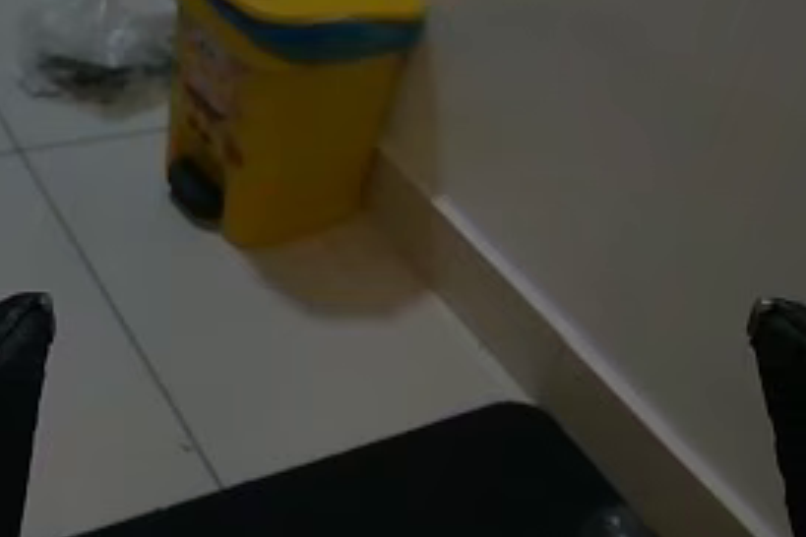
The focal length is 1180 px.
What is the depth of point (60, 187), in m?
1.122
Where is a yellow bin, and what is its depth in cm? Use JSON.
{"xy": [287, 63], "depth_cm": 99.7}
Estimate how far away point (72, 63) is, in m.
1.245
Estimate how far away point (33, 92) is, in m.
1.244
